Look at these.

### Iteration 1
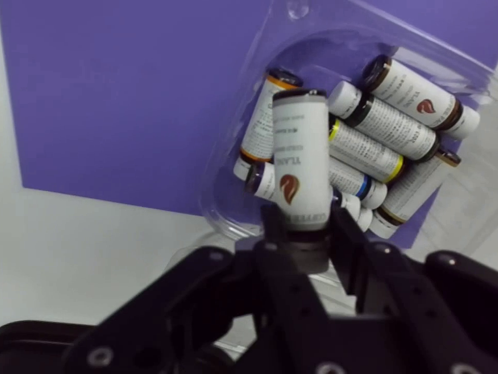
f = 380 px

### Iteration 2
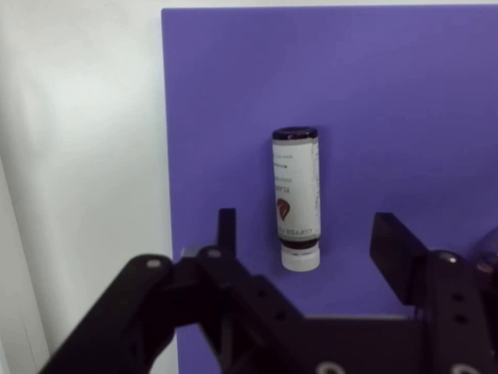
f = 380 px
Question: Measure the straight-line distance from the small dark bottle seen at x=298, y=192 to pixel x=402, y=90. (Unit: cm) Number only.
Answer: 7.7

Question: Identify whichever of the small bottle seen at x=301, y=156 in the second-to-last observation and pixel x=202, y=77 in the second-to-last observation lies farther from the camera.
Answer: pixel x=202, y=77 in the second-to-last observation

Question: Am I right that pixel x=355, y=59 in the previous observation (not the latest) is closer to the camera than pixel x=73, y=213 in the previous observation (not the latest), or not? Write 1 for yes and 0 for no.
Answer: 1

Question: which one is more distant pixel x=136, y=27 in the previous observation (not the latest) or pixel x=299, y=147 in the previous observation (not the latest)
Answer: pixel x=136, y=27 in the previous observation (not the latest)

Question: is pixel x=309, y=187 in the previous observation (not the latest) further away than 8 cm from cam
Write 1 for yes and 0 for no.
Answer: 1

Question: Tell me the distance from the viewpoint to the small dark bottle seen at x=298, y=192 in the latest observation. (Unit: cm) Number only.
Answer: 20.6

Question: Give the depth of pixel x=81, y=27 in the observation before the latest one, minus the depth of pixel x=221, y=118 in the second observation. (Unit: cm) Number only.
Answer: 3.4

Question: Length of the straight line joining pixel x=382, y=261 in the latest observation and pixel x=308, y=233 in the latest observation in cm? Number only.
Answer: 6.1

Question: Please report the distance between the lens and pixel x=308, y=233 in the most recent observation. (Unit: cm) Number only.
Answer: 21.4

